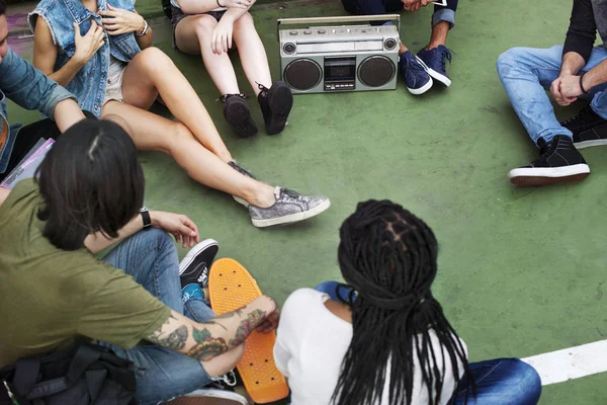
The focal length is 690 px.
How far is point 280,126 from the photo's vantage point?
2.87m

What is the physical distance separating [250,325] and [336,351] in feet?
1.46

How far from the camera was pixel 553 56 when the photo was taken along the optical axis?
284cm

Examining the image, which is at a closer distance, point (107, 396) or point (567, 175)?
point (107, 396)

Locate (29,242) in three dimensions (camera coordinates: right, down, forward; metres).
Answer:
(-0.61, 0.09, 1.55)

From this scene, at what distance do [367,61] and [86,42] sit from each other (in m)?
1.18

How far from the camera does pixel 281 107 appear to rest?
9.08 ft

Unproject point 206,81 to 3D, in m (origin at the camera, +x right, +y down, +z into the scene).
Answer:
(-0.45, -0.56, 3.21)

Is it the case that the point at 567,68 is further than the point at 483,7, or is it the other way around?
the point at 483,7

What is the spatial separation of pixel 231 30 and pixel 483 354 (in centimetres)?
159

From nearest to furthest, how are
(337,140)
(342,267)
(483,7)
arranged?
(342,267) < (337,140) < (483,7)

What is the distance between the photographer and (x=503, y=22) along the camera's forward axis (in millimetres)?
3490

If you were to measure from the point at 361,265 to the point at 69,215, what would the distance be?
0.63m

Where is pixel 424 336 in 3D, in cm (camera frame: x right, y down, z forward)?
(26, 28, 146)

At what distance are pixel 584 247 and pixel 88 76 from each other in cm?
195

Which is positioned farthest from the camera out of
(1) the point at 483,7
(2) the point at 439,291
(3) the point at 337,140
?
(1) the point at 483,7

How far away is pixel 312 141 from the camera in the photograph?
2893 mm

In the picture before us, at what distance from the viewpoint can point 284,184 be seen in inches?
106

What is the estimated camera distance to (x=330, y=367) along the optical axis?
146 cm

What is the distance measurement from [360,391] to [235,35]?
6.29 feet

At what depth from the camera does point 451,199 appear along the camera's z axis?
263cm

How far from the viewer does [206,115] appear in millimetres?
2627

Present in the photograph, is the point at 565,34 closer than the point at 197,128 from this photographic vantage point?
No
